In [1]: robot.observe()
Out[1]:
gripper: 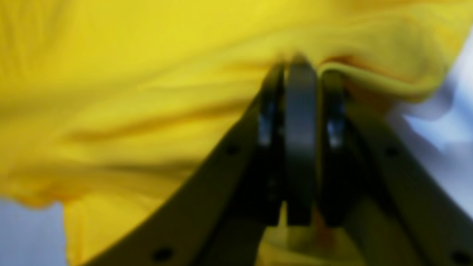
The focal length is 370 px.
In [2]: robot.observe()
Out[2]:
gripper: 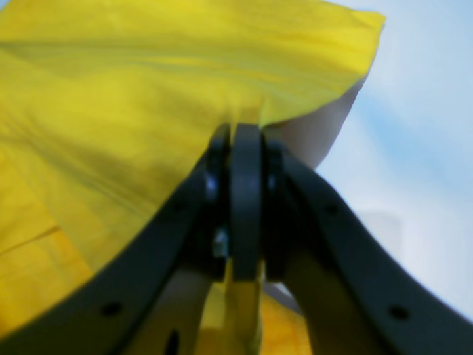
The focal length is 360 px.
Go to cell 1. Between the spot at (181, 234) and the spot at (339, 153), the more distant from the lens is the spot at (339, 153).
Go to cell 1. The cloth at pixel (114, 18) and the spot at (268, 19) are 7 centimeters apart.
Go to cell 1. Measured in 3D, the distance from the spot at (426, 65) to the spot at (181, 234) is 10 centimeters.
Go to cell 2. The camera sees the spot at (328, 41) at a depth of 17 centimeters.
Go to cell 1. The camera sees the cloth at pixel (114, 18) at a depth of 17 centimeters.
